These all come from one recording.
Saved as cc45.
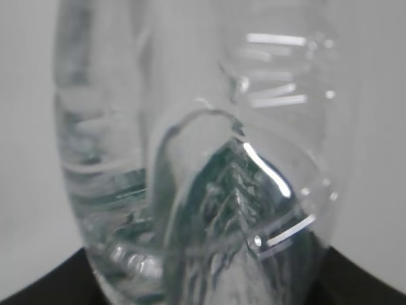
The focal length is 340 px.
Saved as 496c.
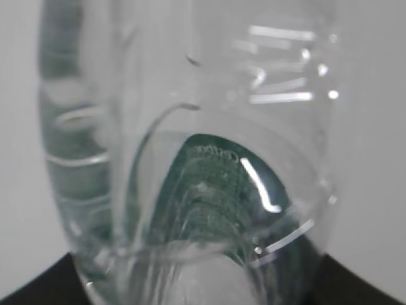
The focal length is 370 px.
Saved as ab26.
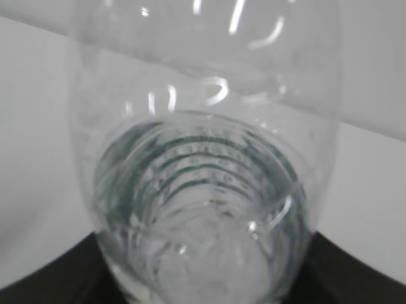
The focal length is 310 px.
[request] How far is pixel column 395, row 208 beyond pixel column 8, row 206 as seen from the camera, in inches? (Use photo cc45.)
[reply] 1.6 in
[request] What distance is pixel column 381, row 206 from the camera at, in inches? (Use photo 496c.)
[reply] 13.4 in
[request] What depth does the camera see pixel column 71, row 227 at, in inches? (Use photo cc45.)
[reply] 12.8 in
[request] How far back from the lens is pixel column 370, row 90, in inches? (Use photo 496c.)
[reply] 13.4 in
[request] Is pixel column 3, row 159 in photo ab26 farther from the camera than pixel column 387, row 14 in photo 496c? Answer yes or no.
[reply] no
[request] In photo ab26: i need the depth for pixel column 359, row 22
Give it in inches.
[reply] 15.0 in
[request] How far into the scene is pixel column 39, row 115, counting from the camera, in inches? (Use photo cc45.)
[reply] 11.2 in
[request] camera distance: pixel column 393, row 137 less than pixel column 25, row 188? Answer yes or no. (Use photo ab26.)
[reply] no
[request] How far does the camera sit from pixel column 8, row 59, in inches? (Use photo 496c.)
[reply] 11.7 in
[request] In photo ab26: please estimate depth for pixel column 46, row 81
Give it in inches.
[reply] 15.8 in
